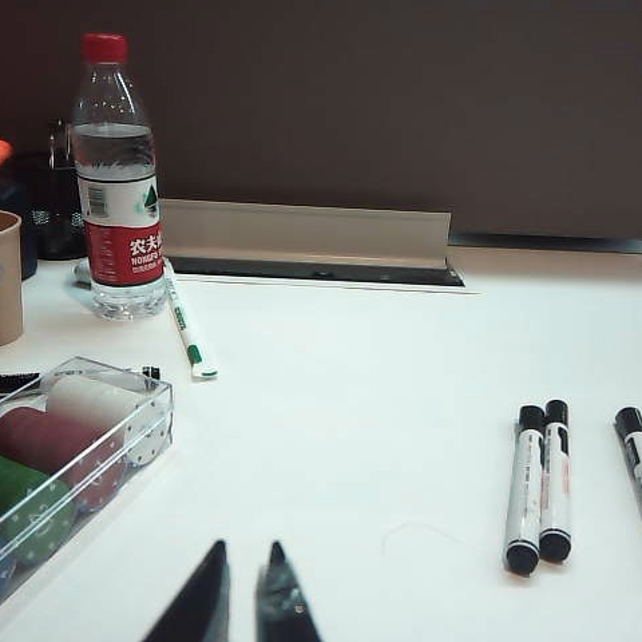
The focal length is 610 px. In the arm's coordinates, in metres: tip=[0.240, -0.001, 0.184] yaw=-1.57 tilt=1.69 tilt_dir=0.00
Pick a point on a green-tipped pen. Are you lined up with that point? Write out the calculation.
Green-tipped pen: pixel (185, 321)
Spot straight below the gripper: below the image
Error right in the image ≈ -0.098 m
Error up in the image ≈ 0.411 m
Image right, in the arm's axes = (cos(yaw), sin(yaw)) = (cos(-1.57), sin(-1.57)) = (0.001, -1.000)
Image up, in the arm's axes = (-sin(yaw), cos(yaw)) = (1.000, 0.001)
Move = error right × image right + error up × image up = -0.098 × (0.001, -1.000) + 0.411 × (1.000, 0.001) = (0.411, 0.098) m
Goal = tip + move = (0.240, -0.001) + (0.411, 0.098) = (0.651, 0.097) m
Distance to move = √(0.411² + 0.098²) = 0.423 m
Lined up (within 0.02 m)? 0.423 ≥ 0.02, so no
